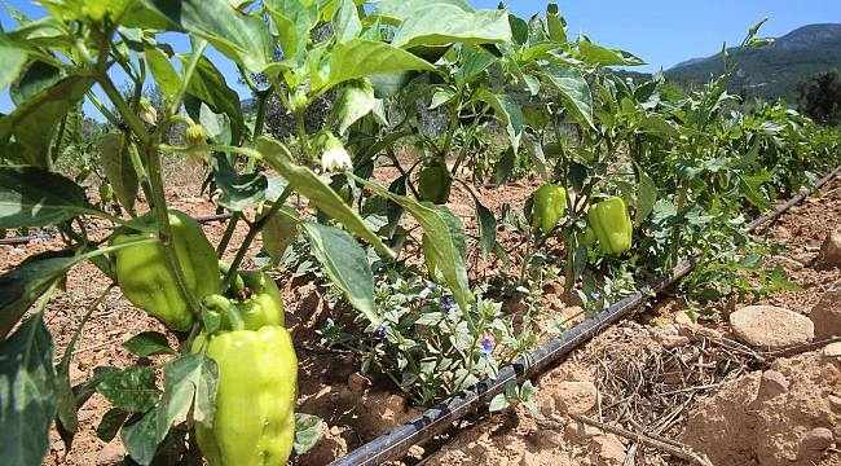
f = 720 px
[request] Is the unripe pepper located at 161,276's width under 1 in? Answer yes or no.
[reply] No.
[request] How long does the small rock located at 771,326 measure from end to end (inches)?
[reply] It's 5.2 in long.
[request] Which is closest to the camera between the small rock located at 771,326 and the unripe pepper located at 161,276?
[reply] The unripe pepper is closer.
